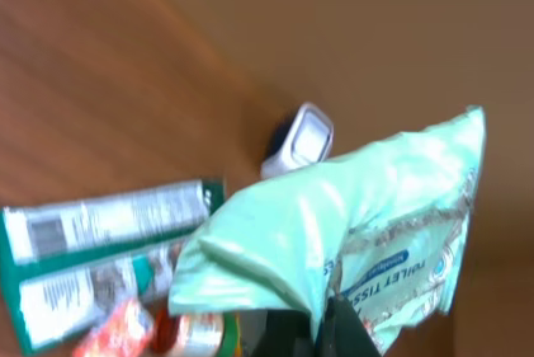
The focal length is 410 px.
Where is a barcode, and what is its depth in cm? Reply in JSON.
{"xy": [46, 233], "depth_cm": 41.0}
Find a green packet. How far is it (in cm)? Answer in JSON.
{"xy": [89, 250], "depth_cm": 43.6}
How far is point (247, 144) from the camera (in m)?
0.681
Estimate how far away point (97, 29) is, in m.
0.530
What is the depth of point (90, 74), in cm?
50.7
